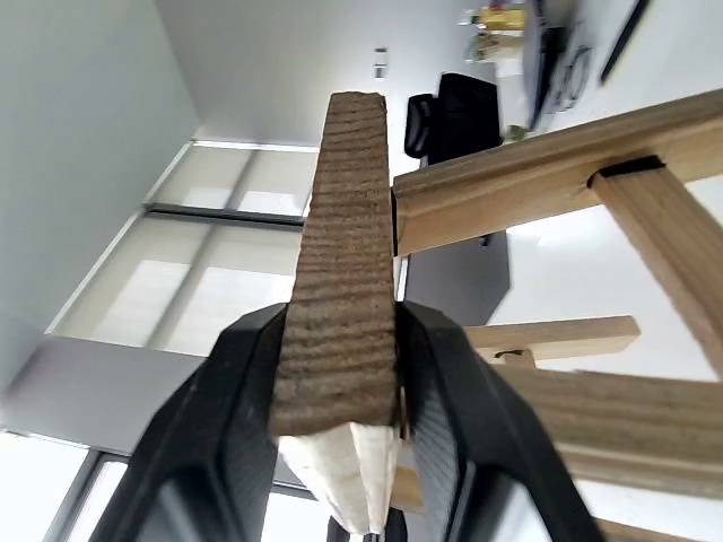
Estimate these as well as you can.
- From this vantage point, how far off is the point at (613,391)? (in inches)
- 3.9 in.
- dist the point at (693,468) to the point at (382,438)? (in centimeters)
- 8.1 cm.
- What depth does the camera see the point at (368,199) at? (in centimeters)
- 11.2 cm.
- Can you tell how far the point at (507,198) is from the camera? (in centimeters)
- 13.7 cm.
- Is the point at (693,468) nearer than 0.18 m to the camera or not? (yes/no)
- Yes.
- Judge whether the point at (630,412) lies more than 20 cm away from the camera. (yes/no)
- No.
